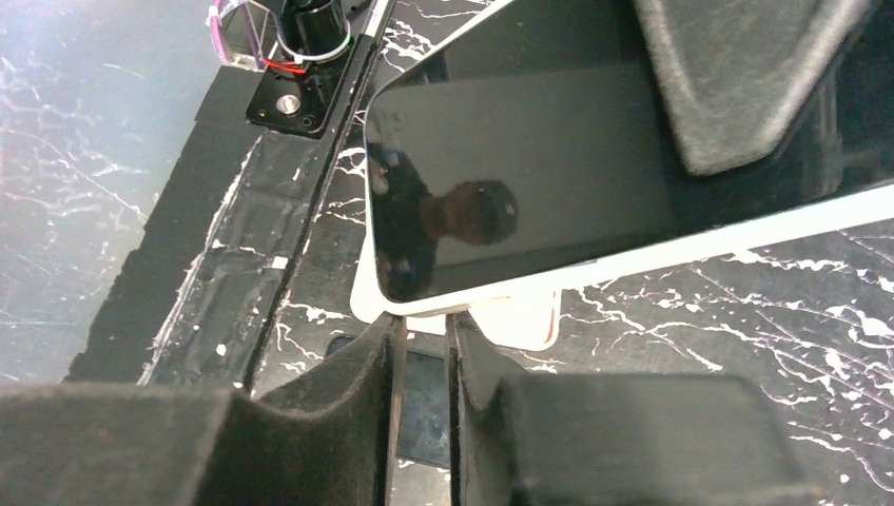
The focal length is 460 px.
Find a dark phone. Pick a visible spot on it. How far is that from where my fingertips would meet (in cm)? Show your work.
Where the fingertips would meet: at (423, 311), depth ≈ 14.9 cm
Dark phone: at (423, 440), depth ≈ 30.5 cm
Ahead = object depth - fingertip depth = 30.5 - 14.9 = 15.6 cm
Right of the fingertips ≈ -0.9 cm
Down from the fingertips ≈ 10.5 cm
Straight-line distance = √(ahead² + right² + down²) = √(15.6² + (-0.9)² + 10.5²) = 18.8 cm
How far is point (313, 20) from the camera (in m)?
0.37
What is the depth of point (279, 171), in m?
0.38
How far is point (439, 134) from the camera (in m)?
0.12
